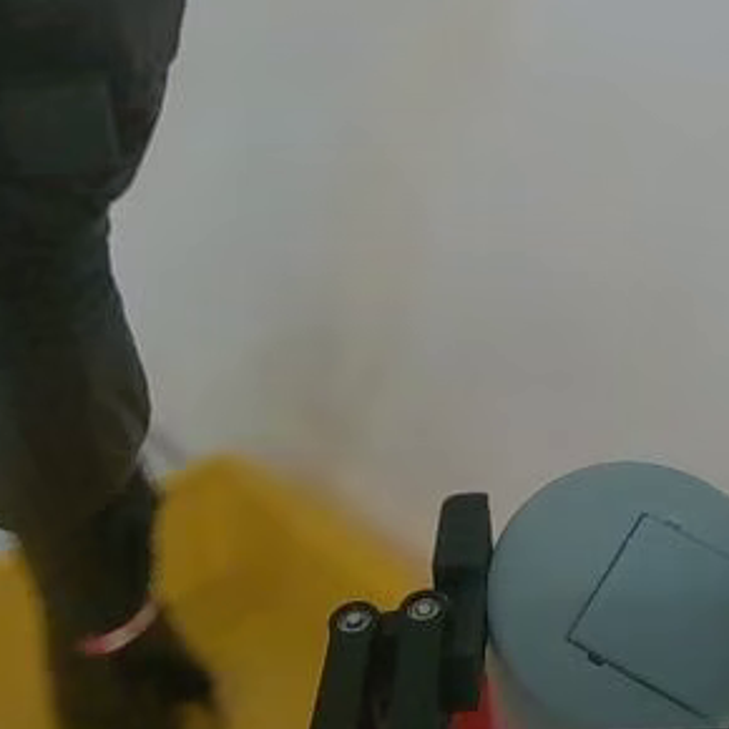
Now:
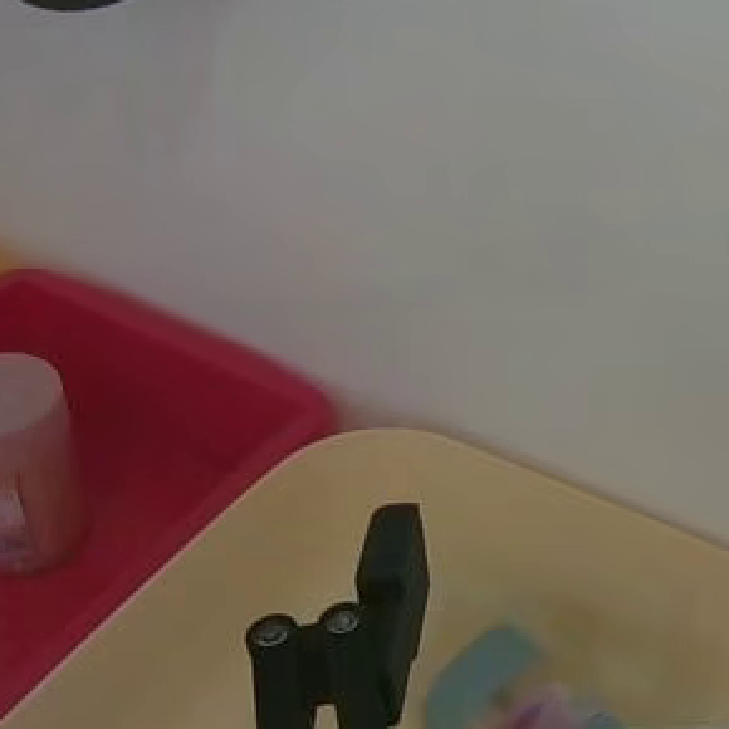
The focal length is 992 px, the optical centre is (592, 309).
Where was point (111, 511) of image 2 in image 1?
out of view
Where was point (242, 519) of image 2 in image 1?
out of view
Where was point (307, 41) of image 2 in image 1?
out of view
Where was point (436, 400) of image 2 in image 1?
out of view
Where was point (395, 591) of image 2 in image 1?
on the gripper
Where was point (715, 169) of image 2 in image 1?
out of view
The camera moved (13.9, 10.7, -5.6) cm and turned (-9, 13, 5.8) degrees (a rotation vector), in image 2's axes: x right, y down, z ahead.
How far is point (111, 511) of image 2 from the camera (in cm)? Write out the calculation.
In image 1: out of view, so can't triangulate
Depth ~ 42.7 cm
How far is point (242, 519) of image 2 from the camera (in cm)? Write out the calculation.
In image 1: out of view, so can't triangulate
Depth ~ 36.3 cm
